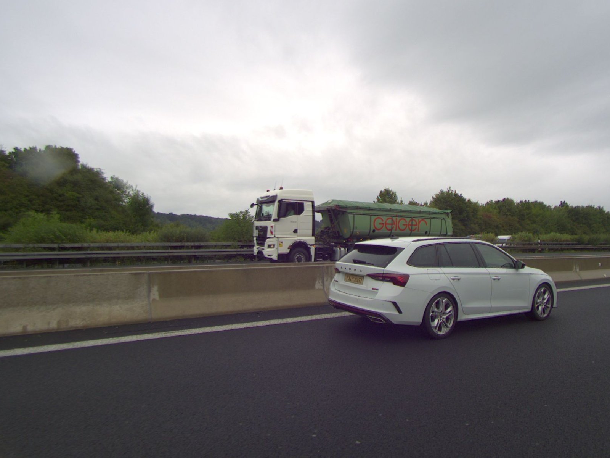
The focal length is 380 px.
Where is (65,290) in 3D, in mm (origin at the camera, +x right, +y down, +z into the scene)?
(-3718, 917, 5905)

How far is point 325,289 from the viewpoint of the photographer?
15.4 feet

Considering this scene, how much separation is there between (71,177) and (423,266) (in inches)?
1797

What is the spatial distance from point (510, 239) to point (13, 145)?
5756 cm

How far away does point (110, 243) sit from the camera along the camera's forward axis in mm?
20924

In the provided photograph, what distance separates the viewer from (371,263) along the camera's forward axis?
16.5ft

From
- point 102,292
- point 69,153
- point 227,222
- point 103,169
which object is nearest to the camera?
point 102,292

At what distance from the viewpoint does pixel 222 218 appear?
81.3ft

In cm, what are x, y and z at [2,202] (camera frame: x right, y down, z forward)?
(-2917, -250, 3678)

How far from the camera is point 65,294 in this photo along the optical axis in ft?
19.3

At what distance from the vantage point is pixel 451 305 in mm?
5614

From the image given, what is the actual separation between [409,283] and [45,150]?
5274cm

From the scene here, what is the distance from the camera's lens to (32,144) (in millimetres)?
47756

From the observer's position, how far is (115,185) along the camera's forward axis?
51.7 metres

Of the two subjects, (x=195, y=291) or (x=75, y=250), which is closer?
(x=195, y=291)

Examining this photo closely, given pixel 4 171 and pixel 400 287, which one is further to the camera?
pixel 4 171

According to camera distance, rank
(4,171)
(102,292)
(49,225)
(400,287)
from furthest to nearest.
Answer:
(4,171), (49,225), (102,292), (400,287)

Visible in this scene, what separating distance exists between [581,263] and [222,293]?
1343 cm

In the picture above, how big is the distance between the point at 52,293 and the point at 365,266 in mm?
4784

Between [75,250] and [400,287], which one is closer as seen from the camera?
[400,287]

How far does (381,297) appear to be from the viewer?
4.94 meters

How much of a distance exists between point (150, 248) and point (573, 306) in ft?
63.6

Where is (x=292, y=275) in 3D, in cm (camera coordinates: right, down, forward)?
(-17, 62, 518)
